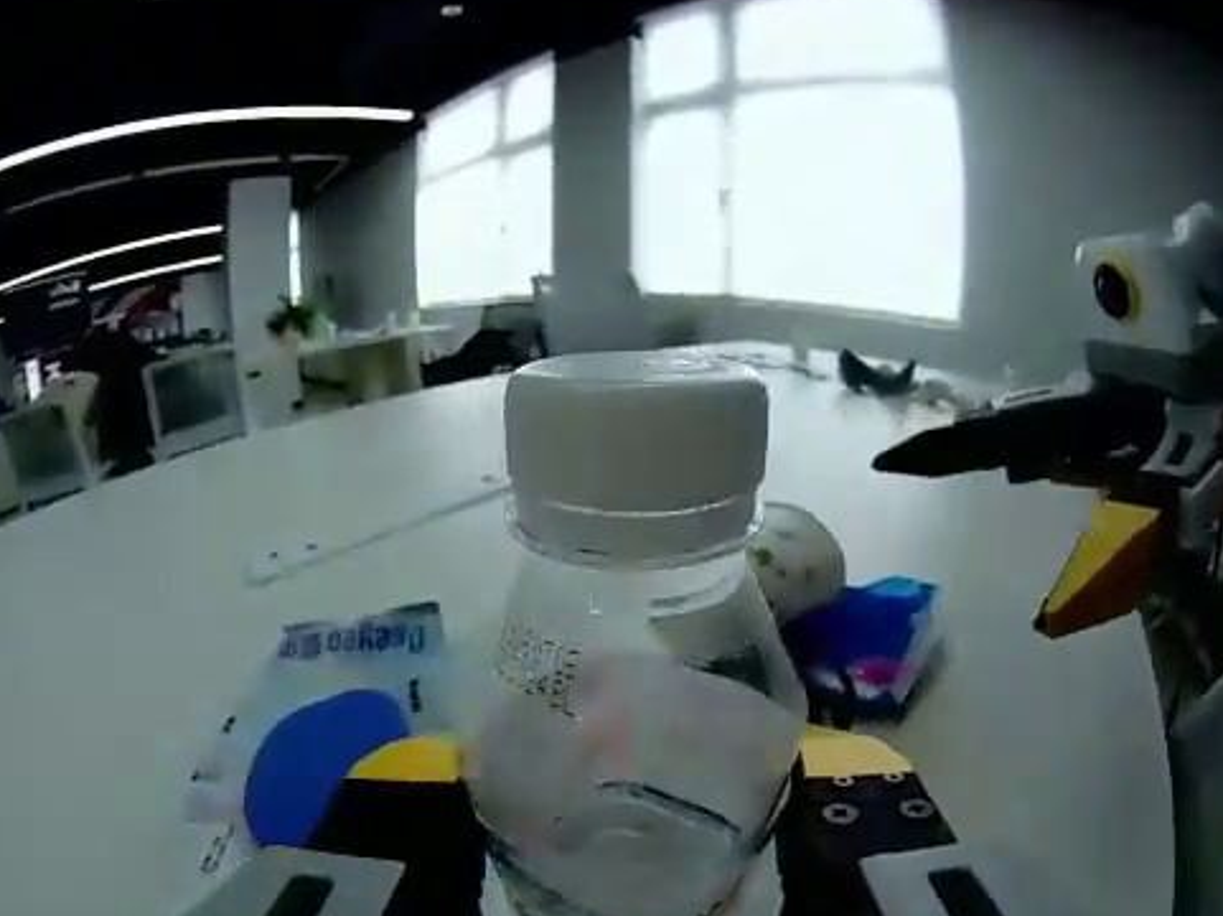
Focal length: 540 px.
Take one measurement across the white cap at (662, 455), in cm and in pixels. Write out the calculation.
Actual size ≈ 3.2 cm
Opposite edges: (507, 455), (764, 455)
Apparent size = 764 − 507 = 257 px
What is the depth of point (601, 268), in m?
2.976
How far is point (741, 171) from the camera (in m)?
2.255
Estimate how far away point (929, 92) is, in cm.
150.5
